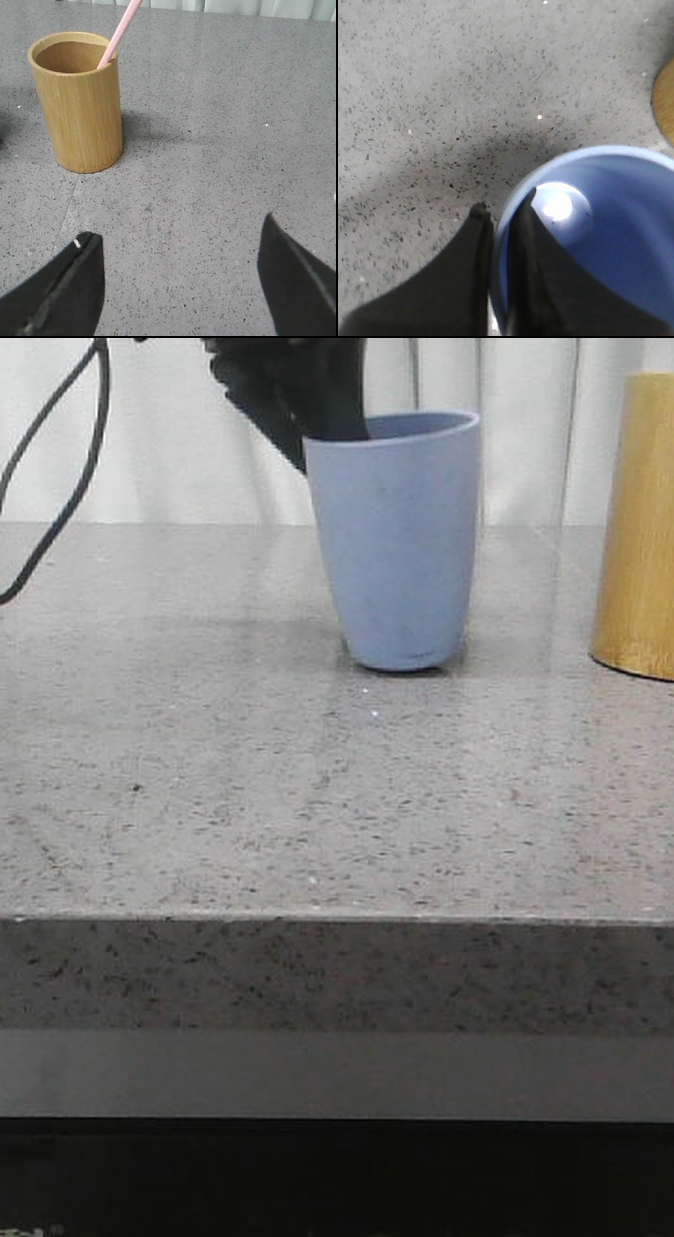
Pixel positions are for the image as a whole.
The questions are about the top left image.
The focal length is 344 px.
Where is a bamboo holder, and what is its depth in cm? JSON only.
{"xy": [80, 105], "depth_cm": 32.6}
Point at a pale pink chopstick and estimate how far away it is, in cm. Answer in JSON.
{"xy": [119, 32], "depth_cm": 29.5}
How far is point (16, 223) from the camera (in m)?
0.349
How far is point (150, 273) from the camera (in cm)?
31.9
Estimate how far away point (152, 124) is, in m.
0.461
